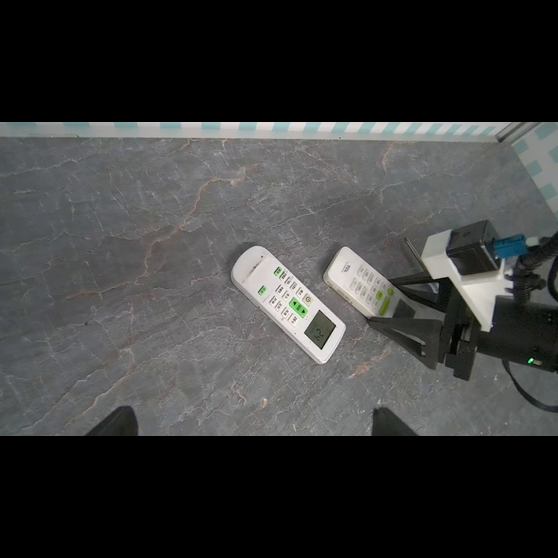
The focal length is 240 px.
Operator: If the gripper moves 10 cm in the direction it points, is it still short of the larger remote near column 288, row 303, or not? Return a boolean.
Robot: true
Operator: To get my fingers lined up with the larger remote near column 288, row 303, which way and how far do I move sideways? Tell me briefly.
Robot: Around 4.6 cm to the right.
